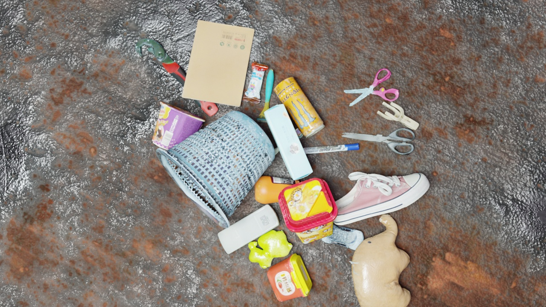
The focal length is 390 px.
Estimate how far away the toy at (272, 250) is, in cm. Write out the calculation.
Edges: (250, 261), (286, 237)
Real size ≈ 10.4 cm
Apparent size = √((286 − 250)² + (261 − 237)²) = 43 px
Depth = focal length × real size / apparent size = 390 × 10.4 / 43 = 94.3 cm
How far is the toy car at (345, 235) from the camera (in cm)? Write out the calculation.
Edges: (322, 238), (357, 247)
Real size ≈ 8.6 cm
Apparent size = √((357 − 322)² + (247 − 238)²) = 36 px
Depth = focal length × real size / apparent size = 390 × 8.6 / 36 = 93.2 cm
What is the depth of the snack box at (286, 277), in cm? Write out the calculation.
Edges: (286, 258), (304, 297)
Real size ≈ 9.9 cm
Apparent size = √((304 − 286)² + (297 − 258)²) = 43 px
Depth = focal length × real size / apparent size = 390 × 9.9 / 43 = 89.8 cm
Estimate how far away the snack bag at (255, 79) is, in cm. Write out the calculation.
Edges: (260, 63), (251, 101)
Real size ≈ 9.7 cm
Apparent size = √((260 − 251)² + (101 − 63)²) = 39 px
Depth = focal length × real size / apparent size = 390 × 9.7 / 39 = 97.0 cm
